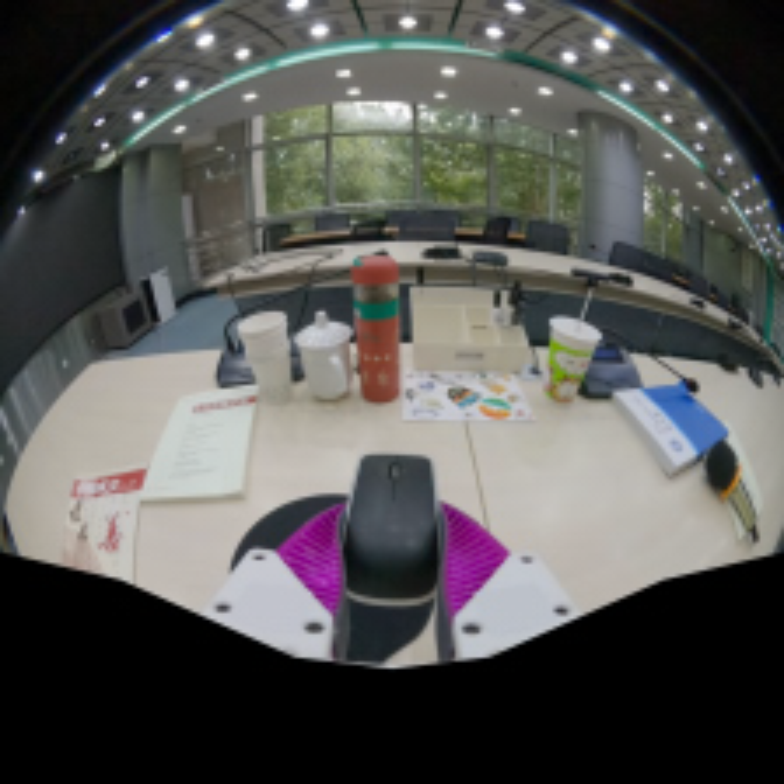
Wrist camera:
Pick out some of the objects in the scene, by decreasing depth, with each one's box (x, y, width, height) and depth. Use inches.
beige storage box: [410, 287, 118, 84], 22.6 in
sticker sheet: [402, 371, 134, 49], 20.2 in
white paper cup: [248, 346, 42, 60], 18.4 in
white lidded mug: [294, 312, 60, 87], 17.2 in
white lidded mug: [238, 312, 52, 90], 16.9 in
white paper cup: [238, 312, 49, 48], 16.8 in
white paper cup: [542, 315, 60, 87], 15.7 in
white paper document: [144, 385, 115, 115], 15.3 in
red thermos bottle: [350, 256, 49, 146], 15.2 in

